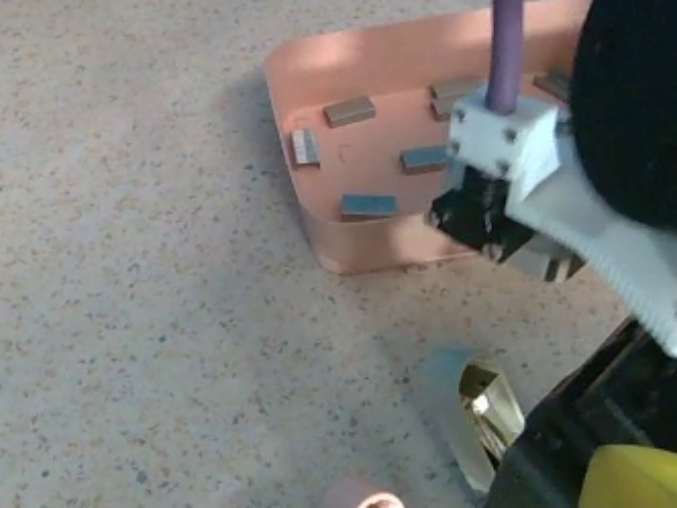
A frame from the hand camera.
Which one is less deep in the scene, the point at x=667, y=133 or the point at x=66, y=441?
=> the point at x=667, y=133
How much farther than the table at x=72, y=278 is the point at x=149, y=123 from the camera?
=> 6.8 centimeters
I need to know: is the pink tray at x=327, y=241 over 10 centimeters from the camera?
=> yes
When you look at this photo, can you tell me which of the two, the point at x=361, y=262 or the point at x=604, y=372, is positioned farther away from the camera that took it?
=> the point at x=361, y=262
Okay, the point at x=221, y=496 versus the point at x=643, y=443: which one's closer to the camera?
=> the point at x=643, y=443
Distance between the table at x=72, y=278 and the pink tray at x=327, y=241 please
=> 12.4 centimeters
